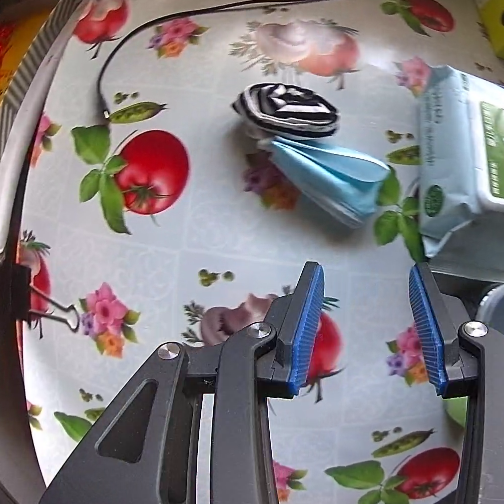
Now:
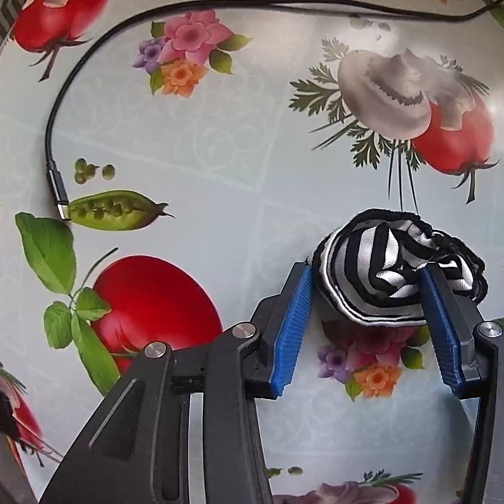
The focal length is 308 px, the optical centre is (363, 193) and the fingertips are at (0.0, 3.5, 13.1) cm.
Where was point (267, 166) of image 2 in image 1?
[217, 80]
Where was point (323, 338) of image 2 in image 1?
[245, 166]
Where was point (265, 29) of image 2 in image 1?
[216, 22]
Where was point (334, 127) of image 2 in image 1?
[252, 60]
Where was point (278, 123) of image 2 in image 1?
[223, 62]
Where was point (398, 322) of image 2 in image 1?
[282, 122]
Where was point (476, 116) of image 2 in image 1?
[344, 45]
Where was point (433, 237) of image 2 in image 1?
[303, 92]
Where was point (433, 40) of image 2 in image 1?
[317, 11]
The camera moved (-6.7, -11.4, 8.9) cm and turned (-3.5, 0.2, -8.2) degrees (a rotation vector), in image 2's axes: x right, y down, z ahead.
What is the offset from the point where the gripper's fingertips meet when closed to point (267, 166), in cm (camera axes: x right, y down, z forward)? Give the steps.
Same point in image 1: (217, 80)
Lens distortion: too large to triangulate
Depth ≈ 13.2 cm
Right of the camera ≈ -4.3 cm
Down from the camera ≈ -1.2 cm
Offset = (right, down, depth) − fingertips = (-4.3, -1.2, 13.2) − (0.0, 3.5, 13.1) = (-4.3, -4.7, 0.1) cm
If I closed now, would that point be between the fingertips? no
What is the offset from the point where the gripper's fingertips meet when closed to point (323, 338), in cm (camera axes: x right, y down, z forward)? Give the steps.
Same point in image 1: (245, 166)
Lens distortion: too large to triangulate
Depth ≈ 12.8 cm
Right of the camera ≈ -1.8 cm
Down from the camera ≈ 6.6 cm
Offset = (right, down, depth) − fingertips = (-1.8, 6.6, 12.8) − (0.0, 3.5, 13.1) = (-1.8, 3.1, -0.3) cm
If I closed now, would that point be between the fingertips? no
